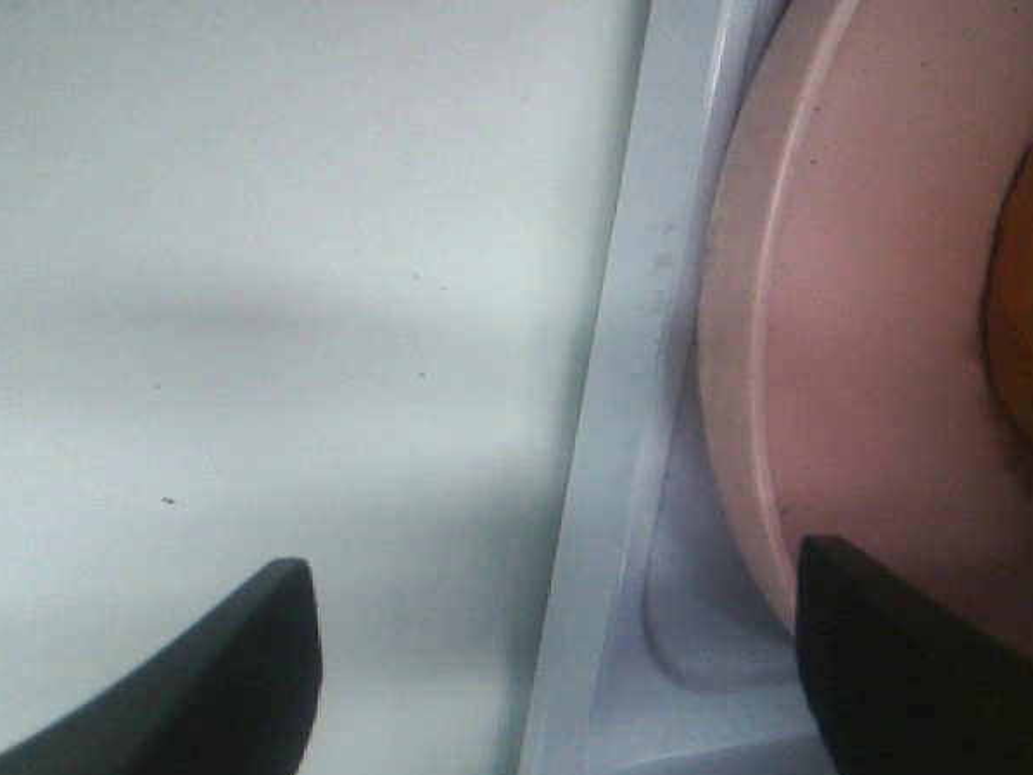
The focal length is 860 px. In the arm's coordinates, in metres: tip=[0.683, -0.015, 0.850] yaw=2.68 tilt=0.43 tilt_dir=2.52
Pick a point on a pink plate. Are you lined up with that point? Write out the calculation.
Pink plate: at (861, 344)
Going straight down, the gripper lands at: (365, 351)
Error right in the image ≈ 0.098 m
Error up in the image ≈ 0.007 m
Image right, in the arm's axes = (cos(yaw), sin(yaw)) = (cos(2.68), sin(2.68)) = (-0.895, 0.445)
Image up, in the arm's axes = (-sin(yaw), cos(yaw)) = (-0.445, -0.895)
Move = error right × image right + error up × image up = 0.098 × (-0.895, 0.445) + 0.007 × (-0.445, -0.895) = (-0.091, 0.037) m
New position = tip + move = (0.683, -0.015) + (-0.091, 0.037) = (0.592, 0.022) m
Length of the move = √((-0.091)² + 0.037²) = 0.098 m
Lined up (within 0.02 m)? 0.098 ≥ 0.02, so no
